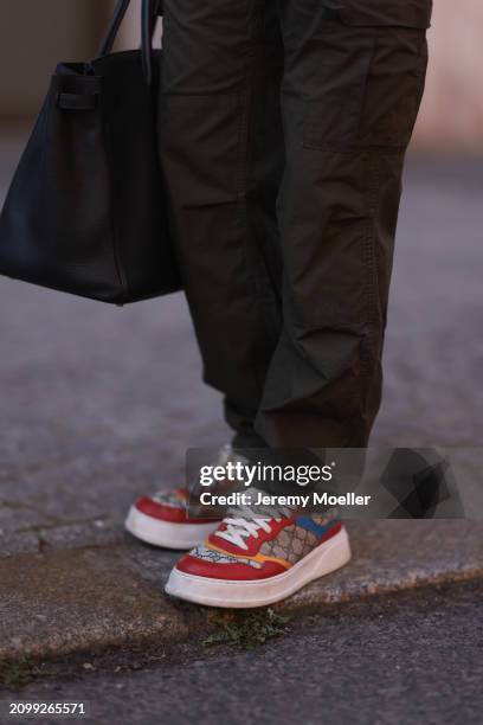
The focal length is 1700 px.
What's the range from the camera to the red leather trim on shoe seen at column 227, row 570 (metres)? 2.25 m.
Is the thick platform sole seen at column 263, row 588 less than 5.3 m from the camera? Return a boolean. True
what is distance of the white shoelace seen at column 251, row 523 to the camera
(in metres) 2.30 m.
Depth reading at the small green weed seen at column 246, row 628 (metres)? 2.23 m.
For the log: distance between the red leather trim on shoe seen at column 227, row 570 and the thick platform sole seen at column 263, row 588 (metres)? 0.05 m.
Find the distance between the red sneaker seen at column 261, row 558 and the camera. (in metres) 2.27 m.
Checking: how far is point column 281, row 378 from my camera right now (metres)? 2.29 m.
